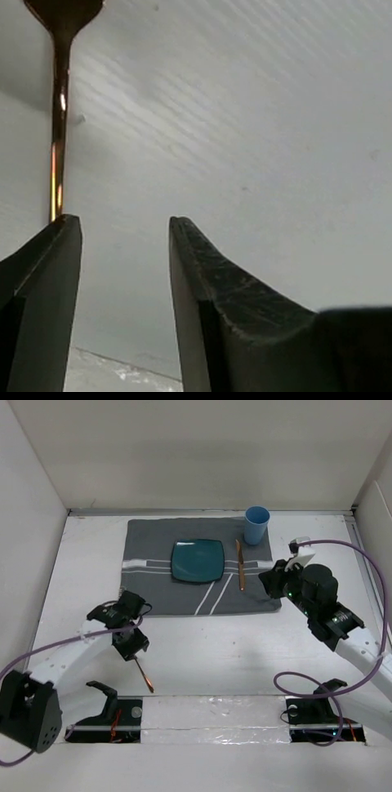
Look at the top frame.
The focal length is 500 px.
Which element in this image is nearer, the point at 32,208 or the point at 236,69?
the point at 236,69

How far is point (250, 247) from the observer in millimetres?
223

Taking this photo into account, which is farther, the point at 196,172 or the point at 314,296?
the point at 314,296

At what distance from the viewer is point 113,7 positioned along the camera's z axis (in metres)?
0.14

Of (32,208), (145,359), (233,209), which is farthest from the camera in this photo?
(145,359)

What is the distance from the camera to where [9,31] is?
135 mm

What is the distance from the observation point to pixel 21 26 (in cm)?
13.5

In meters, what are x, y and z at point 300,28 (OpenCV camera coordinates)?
(0.032, -0.051, 0.154)

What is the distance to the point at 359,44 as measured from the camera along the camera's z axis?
16.3 cm

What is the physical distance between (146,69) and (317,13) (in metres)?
0.05

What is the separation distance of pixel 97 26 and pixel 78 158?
0.161 ft

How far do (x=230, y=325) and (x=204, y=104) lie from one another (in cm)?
10.9

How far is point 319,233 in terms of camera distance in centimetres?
22.5

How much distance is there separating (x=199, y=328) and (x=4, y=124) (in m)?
0.11

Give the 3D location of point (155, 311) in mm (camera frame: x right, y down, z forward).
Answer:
(-20, 56, 243)

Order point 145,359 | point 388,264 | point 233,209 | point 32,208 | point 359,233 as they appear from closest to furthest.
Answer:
point 32,208
point 233,209
point 359,233
point 388,264
point 145,359

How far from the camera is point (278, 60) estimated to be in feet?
0.53

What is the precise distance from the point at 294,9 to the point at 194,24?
0.03 metres

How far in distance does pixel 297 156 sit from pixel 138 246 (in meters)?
0.07

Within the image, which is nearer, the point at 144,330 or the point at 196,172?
the point at 196,172

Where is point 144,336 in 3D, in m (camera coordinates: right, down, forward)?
(-0.027, 0.071, 0.255)

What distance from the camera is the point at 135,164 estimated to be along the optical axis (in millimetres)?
178

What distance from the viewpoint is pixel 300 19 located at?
152 millimetres
